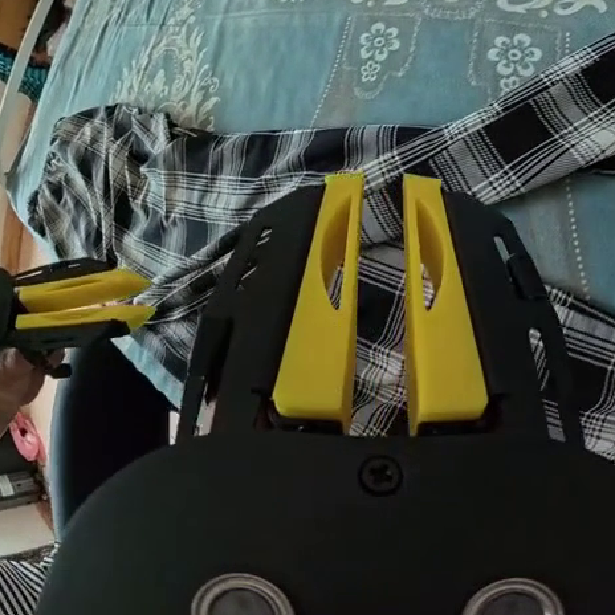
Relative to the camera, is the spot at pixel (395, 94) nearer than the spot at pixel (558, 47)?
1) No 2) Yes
1)
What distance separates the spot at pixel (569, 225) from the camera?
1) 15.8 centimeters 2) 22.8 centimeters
2)
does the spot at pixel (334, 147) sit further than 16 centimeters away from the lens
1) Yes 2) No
1)
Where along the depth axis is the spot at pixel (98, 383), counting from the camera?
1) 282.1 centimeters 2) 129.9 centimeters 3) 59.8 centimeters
3)
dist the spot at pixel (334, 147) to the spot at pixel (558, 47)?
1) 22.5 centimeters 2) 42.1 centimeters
1)
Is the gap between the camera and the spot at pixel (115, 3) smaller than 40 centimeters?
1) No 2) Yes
1)
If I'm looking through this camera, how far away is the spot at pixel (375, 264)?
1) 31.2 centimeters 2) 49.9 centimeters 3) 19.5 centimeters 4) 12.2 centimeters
1)
